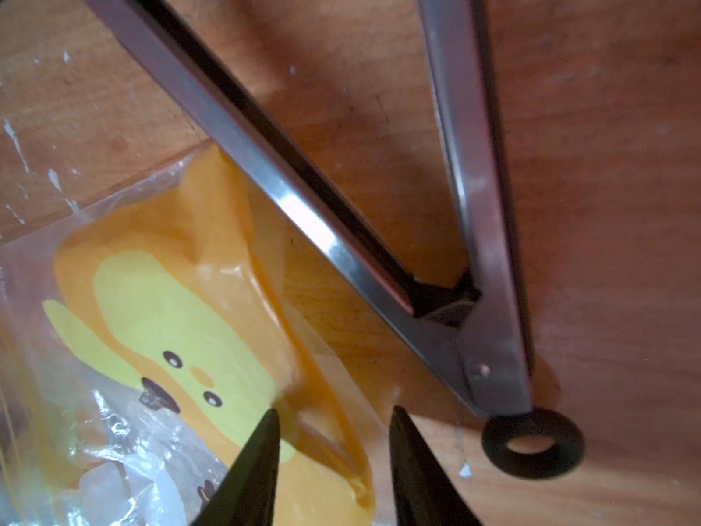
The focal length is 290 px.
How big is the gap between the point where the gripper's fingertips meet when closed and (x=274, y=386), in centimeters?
2.4

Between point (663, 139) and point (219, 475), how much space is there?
0.195 meters

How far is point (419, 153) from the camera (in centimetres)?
7.8

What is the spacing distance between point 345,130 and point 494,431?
8.6cm

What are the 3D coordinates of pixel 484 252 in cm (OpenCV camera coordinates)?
(2.7, -0.2, 6.2)

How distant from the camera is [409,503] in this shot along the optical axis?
7.9 centimetres

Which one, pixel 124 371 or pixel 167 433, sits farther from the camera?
pixel 167 433

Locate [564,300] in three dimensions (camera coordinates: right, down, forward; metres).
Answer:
(0.055, 0.009, 0.079)

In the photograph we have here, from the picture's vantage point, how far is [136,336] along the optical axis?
4.11 inches

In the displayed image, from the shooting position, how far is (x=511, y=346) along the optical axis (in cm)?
6.9

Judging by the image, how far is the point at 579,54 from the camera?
0.206 ft

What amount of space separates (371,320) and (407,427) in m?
0.030

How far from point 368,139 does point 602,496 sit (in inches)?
4.75

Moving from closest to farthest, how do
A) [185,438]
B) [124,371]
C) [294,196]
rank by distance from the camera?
[294,196] < [124,371] < [185,438]

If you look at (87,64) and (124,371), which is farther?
(124,371)

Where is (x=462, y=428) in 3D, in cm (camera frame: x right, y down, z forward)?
(3.7, 5.1, 10.1)

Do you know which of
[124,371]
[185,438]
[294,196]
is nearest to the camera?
[294,196]

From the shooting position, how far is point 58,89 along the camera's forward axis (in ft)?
0.350

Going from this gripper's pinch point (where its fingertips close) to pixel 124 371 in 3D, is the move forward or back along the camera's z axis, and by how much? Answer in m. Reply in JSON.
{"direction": "forward", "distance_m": 0.024}

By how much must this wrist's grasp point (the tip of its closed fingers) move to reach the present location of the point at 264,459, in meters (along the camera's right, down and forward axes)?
(-0.018, -0.002, -0.022)

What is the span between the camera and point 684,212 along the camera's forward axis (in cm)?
6.7

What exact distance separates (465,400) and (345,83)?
0.083 m

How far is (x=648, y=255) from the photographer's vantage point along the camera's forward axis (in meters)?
0.071

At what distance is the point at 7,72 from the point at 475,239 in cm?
18.6

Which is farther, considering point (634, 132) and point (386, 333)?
point (386, 333)

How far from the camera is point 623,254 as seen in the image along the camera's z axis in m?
0.072

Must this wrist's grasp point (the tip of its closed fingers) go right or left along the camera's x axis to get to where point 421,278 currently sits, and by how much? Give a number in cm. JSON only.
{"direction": "right", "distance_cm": 2.5}
